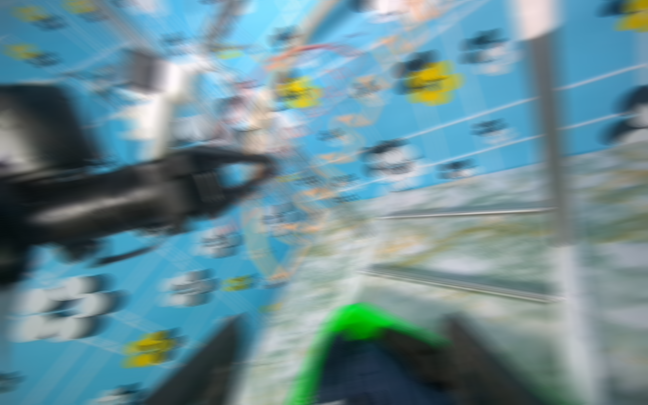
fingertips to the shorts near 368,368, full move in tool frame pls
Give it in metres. It needs 0.045m to the right, 0.265m down and 0.128m forward.
